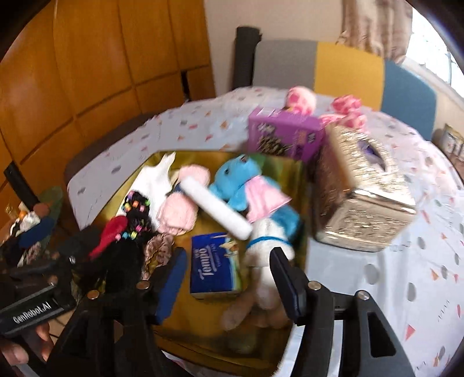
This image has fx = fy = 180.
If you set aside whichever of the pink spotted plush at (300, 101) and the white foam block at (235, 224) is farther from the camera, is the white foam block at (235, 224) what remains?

Yes

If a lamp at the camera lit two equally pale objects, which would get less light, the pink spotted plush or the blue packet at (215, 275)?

The pink spotted plush

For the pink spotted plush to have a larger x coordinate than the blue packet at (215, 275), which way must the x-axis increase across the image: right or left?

Right

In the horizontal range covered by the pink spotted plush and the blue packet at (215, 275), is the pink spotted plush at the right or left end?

Right

